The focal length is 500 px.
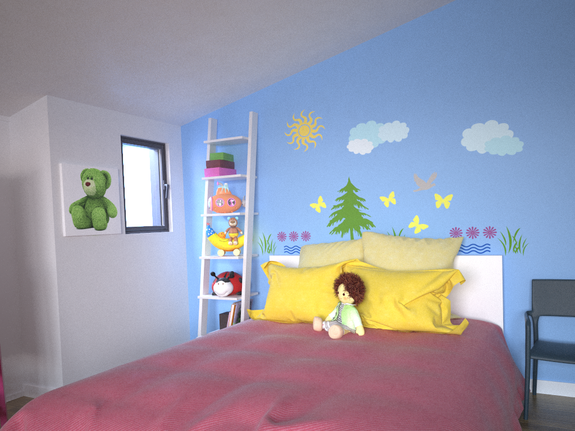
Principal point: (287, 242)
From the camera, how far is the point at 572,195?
2763 millimetres

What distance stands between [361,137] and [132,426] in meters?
2.37

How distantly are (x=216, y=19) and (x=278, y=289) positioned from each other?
4.91ft

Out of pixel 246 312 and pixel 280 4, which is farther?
pixel 246 312

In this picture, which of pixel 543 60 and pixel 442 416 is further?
pixel 543 60

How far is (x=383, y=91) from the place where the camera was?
3.22 m

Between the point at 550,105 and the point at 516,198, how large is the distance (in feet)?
1.79

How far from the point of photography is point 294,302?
2.80 meters

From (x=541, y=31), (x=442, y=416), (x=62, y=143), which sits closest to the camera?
(x=442, y=416)

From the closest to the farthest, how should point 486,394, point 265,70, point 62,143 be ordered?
1. point 486,394
2. point 62,143
3. point 265,70

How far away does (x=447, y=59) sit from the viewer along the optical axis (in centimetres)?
303

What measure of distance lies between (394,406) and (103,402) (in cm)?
100

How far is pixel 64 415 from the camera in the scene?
1706mm

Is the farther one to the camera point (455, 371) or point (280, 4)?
point (280, 4)

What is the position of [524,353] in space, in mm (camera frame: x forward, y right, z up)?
(2922, 1391, -653)

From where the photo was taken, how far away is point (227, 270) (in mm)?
3864

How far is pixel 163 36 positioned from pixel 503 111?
1.96m

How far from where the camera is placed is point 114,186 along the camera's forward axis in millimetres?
3352

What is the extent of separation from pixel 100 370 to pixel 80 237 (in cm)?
88

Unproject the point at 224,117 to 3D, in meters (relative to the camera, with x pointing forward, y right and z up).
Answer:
(3.80, -0.48, 0.96)

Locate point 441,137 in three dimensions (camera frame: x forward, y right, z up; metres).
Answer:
(3.07, 0.95, 0.65)

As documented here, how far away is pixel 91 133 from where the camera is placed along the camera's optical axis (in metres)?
3.21

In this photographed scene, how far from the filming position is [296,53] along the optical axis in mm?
3176
